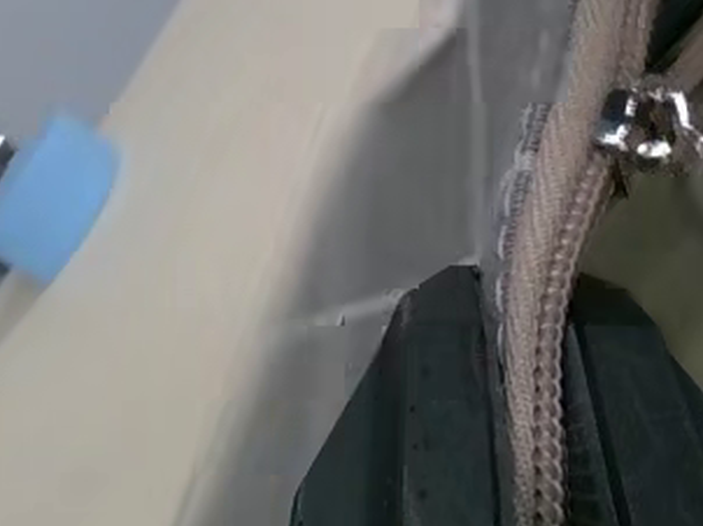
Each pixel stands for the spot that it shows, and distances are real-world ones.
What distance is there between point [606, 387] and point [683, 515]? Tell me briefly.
It's about 11mm.
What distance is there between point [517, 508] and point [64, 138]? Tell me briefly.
It's about 577mm.
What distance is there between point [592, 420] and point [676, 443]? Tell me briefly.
It's about 6mm.
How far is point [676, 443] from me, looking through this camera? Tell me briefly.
That's 65mm.
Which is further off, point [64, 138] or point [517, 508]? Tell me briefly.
Point [64, 138].
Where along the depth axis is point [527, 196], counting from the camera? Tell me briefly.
That's 78mm.
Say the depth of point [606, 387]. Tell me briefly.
69mm from the camera.
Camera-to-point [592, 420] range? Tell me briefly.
That's 67mm.
